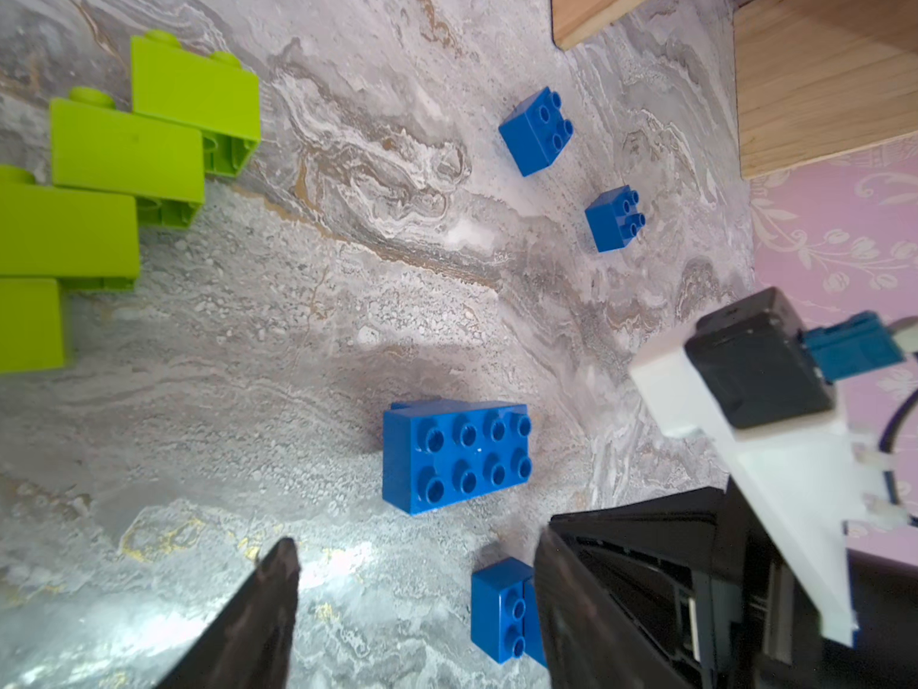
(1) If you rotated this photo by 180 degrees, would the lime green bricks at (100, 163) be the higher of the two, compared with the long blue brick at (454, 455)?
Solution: no
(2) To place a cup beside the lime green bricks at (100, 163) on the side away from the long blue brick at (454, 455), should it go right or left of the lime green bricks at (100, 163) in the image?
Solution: left
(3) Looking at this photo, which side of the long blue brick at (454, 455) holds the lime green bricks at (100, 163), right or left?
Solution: left
